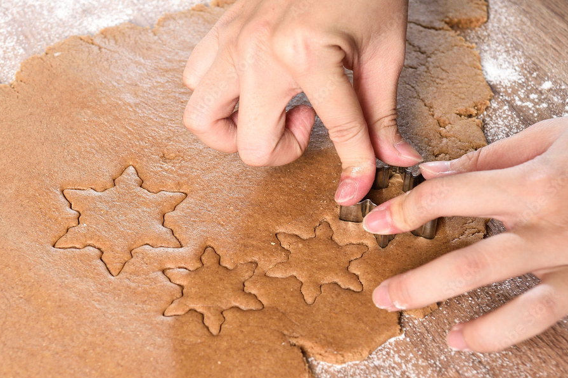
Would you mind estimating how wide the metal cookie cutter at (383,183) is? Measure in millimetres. Roughly 49mm.
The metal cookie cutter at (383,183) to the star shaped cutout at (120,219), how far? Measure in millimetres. Roughly 144mm.
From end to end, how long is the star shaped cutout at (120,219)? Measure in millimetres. Roughly 72mm.
